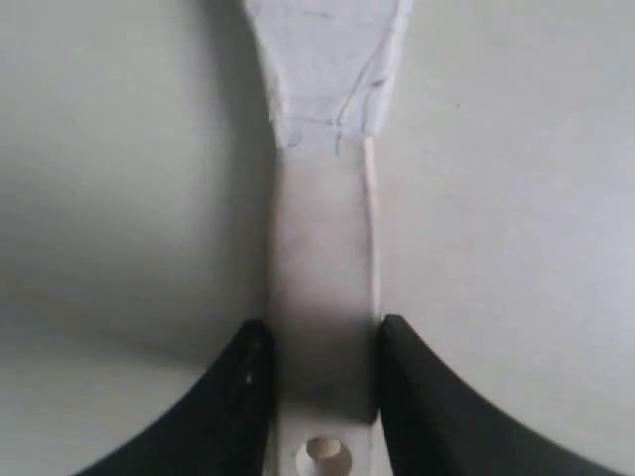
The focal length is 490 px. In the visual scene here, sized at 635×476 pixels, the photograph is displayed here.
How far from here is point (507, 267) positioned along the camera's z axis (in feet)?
0.410

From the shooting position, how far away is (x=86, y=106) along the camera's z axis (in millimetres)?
113

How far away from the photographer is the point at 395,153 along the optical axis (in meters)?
0.116

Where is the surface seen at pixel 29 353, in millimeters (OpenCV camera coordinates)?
(-76, 36, 130)

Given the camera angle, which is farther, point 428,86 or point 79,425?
point 79,425

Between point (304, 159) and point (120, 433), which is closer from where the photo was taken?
point (304, 159)

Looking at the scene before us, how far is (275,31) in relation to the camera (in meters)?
0.099

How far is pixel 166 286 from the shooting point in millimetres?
125

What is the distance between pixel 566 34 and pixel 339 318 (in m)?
0.080

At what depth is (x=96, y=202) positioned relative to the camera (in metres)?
0.119

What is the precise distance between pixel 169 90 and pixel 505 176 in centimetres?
8.1

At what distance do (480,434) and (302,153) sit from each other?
6.1 centimetres

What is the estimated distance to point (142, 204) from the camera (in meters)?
0.119

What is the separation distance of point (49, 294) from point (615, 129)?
0.472 feet

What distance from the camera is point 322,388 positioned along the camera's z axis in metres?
0.108

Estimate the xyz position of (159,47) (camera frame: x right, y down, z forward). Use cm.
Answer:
(-3.5, -3.8, 10.9)

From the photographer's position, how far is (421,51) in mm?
109

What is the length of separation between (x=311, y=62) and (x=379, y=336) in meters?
0.060

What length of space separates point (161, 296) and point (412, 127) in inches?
2.98

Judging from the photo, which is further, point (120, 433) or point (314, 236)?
point (120, 433)

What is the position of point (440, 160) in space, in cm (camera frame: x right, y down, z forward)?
(2.9, -1.4, 11.6)
